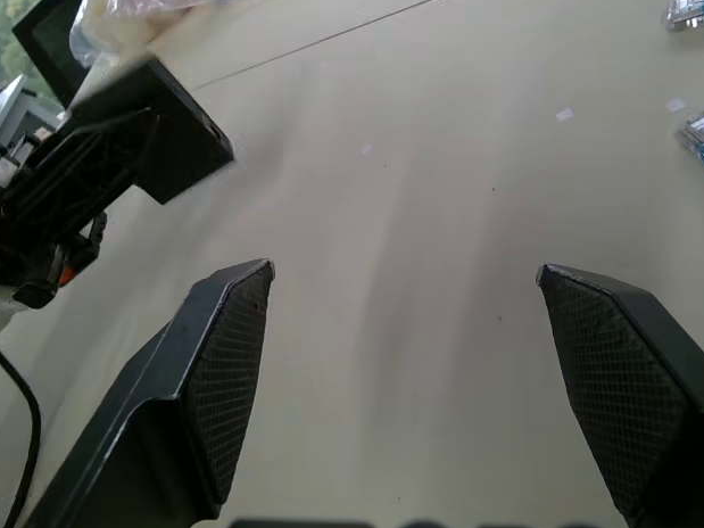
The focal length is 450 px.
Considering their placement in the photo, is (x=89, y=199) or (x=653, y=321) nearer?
(x=653, y=321)

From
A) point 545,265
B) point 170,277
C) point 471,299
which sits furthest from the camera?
point 170,277

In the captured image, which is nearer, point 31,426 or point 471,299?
point 471,299

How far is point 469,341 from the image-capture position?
149 mm

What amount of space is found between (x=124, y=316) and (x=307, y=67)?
0.197m

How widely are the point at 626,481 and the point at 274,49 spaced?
0.346 meters

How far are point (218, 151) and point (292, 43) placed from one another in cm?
15.2

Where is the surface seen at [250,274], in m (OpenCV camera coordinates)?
(-0.019, 0.002, 0.086)

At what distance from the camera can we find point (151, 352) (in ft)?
0.212

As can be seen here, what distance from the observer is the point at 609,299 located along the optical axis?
0.074 m

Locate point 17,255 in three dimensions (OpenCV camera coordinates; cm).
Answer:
(-13.5, -0.3, 17.9)

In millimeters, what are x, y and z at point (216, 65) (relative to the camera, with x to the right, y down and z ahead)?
(-118, -173, 386)

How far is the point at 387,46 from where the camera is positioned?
257mm

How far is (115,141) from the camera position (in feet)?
0.575

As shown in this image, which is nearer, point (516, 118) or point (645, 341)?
point (645, 341)

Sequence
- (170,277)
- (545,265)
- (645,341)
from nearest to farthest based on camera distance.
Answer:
(645,341) → (545,265) → (170,277)

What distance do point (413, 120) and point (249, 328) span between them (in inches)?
6.33

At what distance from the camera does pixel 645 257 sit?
13.4cm

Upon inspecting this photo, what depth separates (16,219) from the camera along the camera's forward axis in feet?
0.580

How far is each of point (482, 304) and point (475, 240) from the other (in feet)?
0.087

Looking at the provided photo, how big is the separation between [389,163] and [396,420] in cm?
11.5

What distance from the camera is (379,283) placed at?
0.181 m

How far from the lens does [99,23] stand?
0.501 metres
